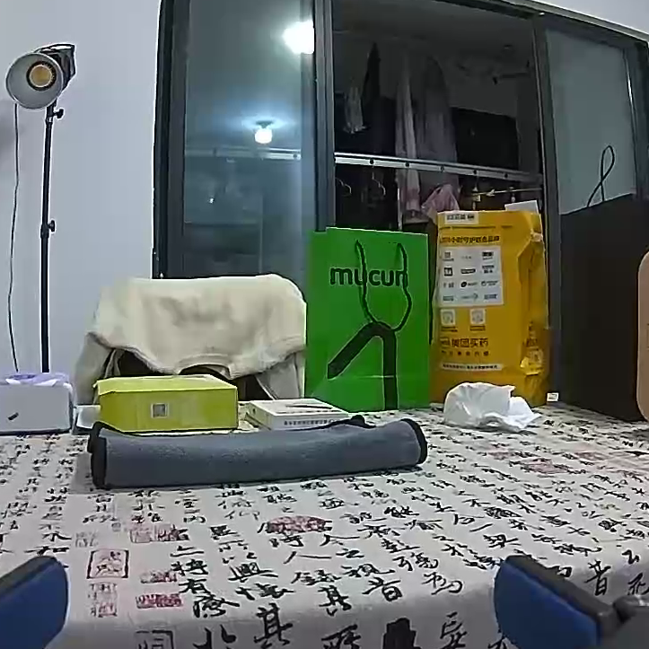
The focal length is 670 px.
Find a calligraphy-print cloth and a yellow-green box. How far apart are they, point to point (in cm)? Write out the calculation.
Calligraphy-print cloth: pixel (328, 610), depth ≈ 31.0 cm
Yellow-green box: pixel (188, 399), depth ≈ 80.4 cm
Offset in the image plane ≈ 16.8 cm
Depth offset = 80.4 - 31.0 = 49.4 cm
Straight-line distance = √(offset in the image plane² + depth offset²) = √(16.8² + 49.4²) = 52.2 cm
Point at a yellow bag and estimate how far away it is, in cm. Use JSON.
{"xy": [488, 306], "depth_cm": 99.0}
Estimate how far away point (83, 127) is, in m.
2.189
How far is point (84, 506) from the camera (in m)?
0.474
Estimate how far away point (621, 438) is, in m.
0.730
